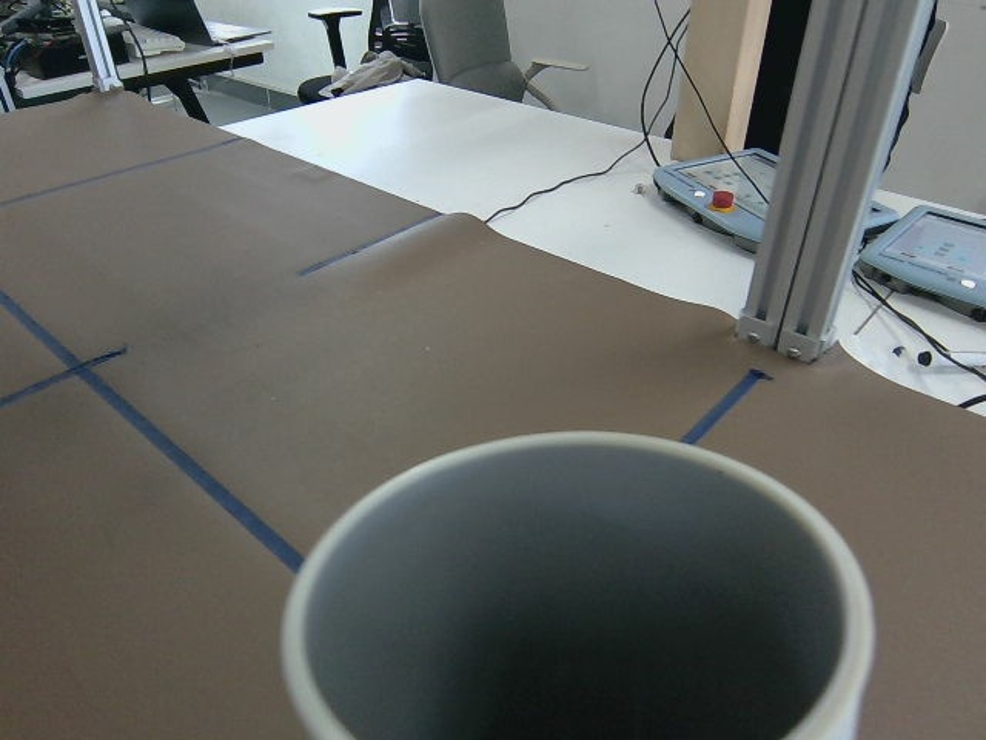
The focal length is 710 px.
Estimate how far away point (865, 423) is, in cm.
49.9
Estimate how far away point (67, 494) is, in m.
0.449
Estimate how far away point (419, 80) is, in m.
1.663
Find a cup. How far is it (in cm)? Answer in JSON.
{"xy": [566, 585], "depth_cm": 14.9}
